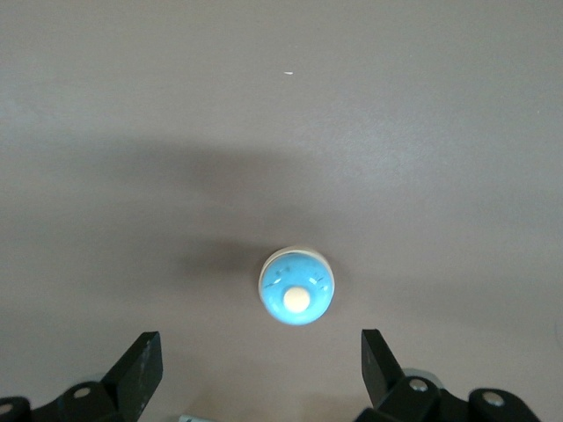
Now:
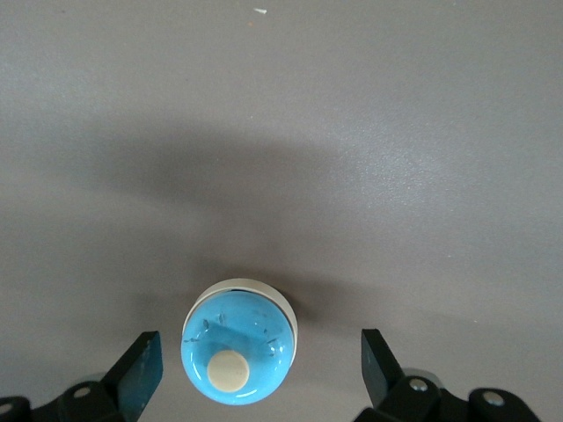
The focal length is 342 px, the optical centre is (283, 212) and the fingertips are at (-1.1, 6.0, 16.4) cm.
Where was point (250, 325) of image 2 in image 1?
[306, 271]
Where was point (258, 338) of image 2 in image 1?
[312, 278]
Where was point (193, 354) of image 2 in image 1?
[272, 293]
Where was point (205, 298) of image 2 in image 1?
[272, 260]
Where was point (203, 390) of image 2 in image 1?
[278, 314]
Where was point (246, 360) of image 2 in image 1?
[307, 290]
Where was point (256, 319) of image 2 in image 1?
[308, 267]
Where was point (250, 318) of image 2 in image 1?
[305, 267]
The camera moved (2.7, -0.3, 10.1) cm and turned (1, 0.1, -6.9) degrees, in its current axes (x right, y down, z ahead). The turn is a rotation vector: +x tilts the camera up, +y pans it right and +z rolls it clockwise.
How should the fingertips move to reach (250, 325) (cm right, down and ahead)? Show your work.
Match in image 1: (306, 271)
Lens distortion: small
Corrected for the turn = (306, 271) rotated by (-1, -0.1, 6.9) degrees = (298, 279)
Shift in x = 298 - 250 = 48 px
Pixels from centre = 298 - 283 = 15 px
Depth = (focal length × move right - pixels from centre × move ahead) / shift = (342 × 2.7 - 15 × 10.1) / 48 = (923.4 - 151.5) / 48 = 771.9 / 48 = 16.1 cm
Right of the camera = (x - centre x) × depth / focal length = (250 - 283) × 16.1 / 342 = -1.6 cm
Down from the camera = (y - centre y) × depth / focal length = (325 - 212) × 16.1 / 342 = 5.3 cm
From the fingertips = (right, down, depth) - fingertips = (-1.6, 5.3, 16.1) - (-1.1, 6.0, 16.4) = (-0.5, -0.7, -0.3) cm
Is that point where the fingertips would close? yes
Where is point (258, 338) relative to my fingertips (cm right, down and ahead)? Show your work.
Match in image 1: (312, 278)
Lens distortion: small
Corrected for the turn = (312, 278) rotated by (-1, -0.1, 6.9) degrees = (303, 287)
Shift in y = 287 - 338 = -51 px
Pixels from centre = 287 - 212 = 75 px
Depth = (focal length × move down - pixels from centre × move ahead) / shift = (342 × (-0.3) - 75 × 10.1) / (-51) = (-102.6 - 757.5) / (-51) = -860.1 / (-51) = 16.9 cm
Right of the camera = (x - centre x) × depth / focal length = (258 - 283) × 16.9 / 342 = -1.2 cm
Down from the camera = (y - centre y) × depth / focal length = (338 - 212) × 16.9 / 342 = 6.2 cm
From the fingertips = (right, down, depth) - fingertips = (-1.2, 6.2, 16.9) - (-1.1, 6.0, 16.4) = (-0.1, 0.2, 0.5) cm
Is that point where the fingertips would close? yes
